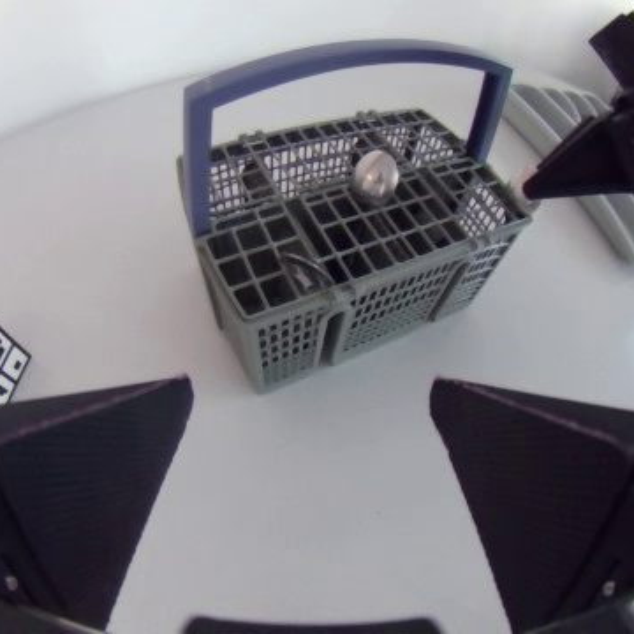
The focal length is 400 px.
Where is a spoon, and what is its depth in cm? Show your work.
Location: (377, 171)
Endpoints: (358, 195), (396, 157)
Apparent size = √((396 − 358)² + (195 − 157)²) = 54 px
Real size ≈ 3.3 cm
Distance from the camera = focal length × real size / apparent size = 400 × 3.3 / 54 = 24.4 cm
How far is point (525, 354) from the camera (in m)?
0.327
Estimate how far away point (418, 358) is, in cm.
32.0
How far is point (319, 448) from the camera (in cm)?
27.6
